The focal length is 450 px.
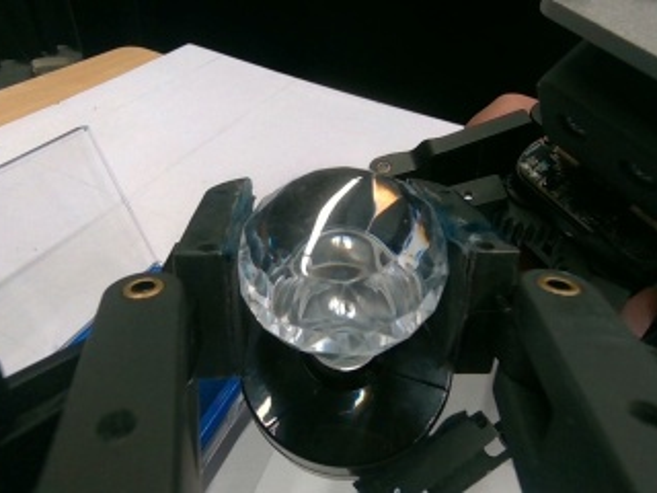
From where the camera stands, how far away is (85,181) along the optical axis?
210mm

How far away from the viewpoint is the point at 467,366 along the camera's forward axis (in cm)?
9.3

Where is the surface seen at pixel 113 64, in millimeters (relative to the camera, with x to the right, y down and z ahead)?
(-253, -214, 507)

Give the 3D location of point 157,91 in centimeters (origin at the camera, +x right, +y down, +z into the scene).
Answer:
(-17.2, -15.5, 43.4)

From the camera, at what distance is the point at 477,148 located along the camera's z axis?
14.8cm

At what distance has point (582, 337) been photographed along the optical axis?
0.067 m

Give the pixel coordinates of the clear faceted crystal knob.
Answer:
(337, 266)

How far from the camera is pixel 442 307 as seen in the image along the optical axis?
9.5cm

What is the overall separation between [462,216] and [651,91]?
4.7 cm

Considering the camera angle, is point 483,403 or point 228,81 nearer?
point 483,403

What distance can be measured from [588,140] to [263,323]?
0.090 m

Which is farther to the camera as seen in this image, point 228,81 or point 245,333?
point 228,81

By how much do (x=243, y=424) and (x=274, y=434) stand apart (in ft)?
0.389

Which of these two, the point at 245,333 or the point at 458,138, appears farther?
the point at 458,138

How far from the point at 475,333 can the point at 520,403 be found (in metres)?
0.016

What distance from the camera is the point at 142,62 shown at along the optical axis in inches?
20.61

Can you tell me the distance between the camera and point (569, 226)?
128 mm

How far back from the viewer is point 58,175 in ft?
0.646
